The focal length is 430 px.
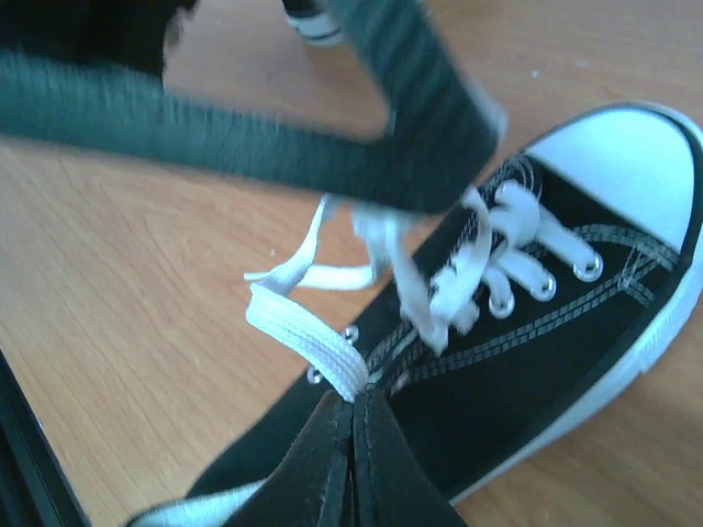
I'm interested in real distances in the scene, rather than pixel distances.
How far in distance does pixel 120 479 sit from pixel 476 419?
6.81 inches

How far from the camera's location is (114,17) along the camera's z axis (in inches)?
2.70

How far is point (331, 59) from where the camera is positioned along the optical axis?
316 mm

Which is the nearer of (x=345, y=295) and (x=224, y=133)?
(x=224, y=133)

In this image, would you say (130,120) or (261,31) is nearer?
(130,120)

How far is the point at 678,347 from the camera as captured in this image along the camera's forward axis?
6.18 inches

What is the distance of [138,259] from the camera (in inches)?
10.86

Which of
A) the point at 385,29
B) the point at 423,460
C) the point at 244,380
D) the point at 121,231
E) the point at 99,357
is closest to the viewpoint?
the point at 385,29

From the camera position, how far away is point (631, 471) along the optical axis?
144 mm

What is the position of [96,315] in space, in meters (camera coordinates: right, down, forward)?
(-0.158, 0.033, 0.263)

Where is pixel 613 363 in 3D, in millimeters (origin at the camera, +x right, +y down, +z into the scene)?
(86, 33, 139)

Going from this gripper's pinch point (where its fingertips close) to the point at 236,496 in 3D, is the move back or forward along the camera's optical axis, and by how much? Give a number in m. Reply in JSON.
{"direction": "forward", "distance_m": 0.041}

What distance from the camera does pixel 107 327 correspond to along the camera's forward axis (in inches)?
10.07

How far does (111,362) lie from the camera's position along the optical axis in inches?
9.49

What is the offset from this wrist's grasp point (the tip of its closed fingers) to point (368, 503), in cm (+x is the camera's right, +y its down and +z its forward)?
(0.1, -0.2, -3.9)

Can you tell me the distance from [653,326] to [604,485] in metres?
0.056

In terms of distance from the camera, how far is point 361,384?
89 millimetres

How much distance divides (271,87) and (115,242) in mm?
158

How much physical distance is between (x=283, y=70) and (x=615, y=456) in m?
0.315

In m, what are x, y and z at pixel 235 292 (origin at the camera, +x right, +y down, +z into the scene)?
(-0.064, 0.017, 0.237)

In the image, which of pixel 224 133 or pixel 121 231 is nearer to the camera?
pixel 224 133

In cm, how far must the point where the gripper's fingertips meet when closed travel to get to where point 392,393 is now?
5.6

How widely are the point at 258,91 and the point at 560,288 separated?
0.875 ft

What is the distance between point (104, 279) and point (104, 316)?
2.9 cm

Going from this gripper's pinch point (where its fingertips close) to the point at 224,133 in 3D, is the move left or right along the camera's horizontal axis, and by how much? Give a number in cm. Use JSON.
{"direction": "left", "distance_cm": 1.7}

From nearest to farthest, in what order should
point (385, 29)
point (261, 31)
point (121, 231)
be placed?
point (385, 29) → point (121, 231) → point (261, 31)

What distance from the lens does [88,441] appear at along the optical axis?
220 millimetres
